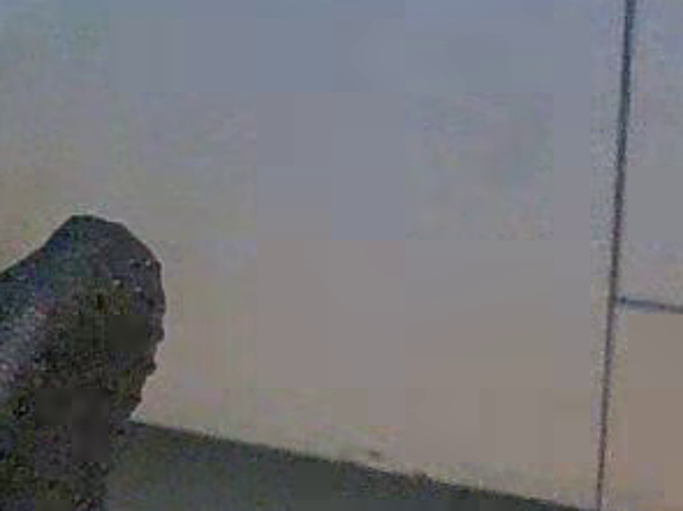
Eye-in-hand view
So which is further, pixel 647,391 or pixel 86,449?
Pixel 647,391 is deeper.

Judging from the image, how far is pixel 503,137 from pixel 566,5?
The distance is about 106 millimeters.

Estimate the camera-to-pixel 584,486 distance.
I'd say 849 millimeters.

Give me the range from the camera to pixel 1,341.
Estimated at 76 millimeters.

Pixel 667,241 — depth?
It's 624 millimeters away.

